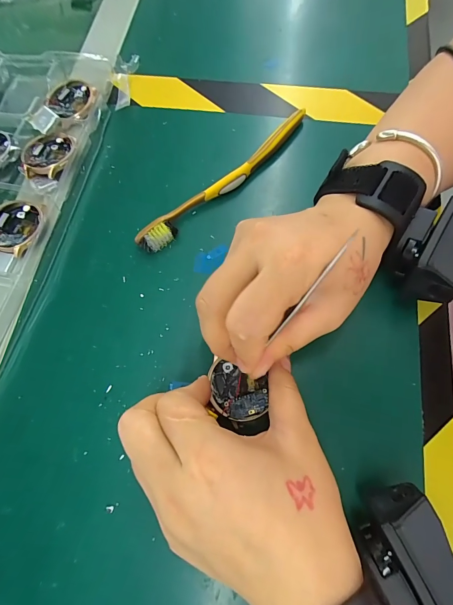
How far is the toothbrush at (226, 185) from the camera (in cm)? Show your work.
Edge pixels: (136, 244), (304, 116)
Physical size across the view: about 16.9 cm
Size in pixels = sqrt((304 - 136)^2 + (244 - 116)^2) = 211 px
Focal length: about 310 px
Distance from the camera = focal length * physical size / size in pixels = 310 * 16.9 / 211 = 24.8 cm
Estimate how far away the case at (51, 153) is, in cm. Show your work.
Edge pixels: (21, 155), (71, 155)
Physical size across the view: about 4.3 cm
Size in pixels = 71 - 21 = 50 px
Distance from the camera = focal length * physical size / size in pixels = 310 * 4.3 / 50 = 26.7 cm
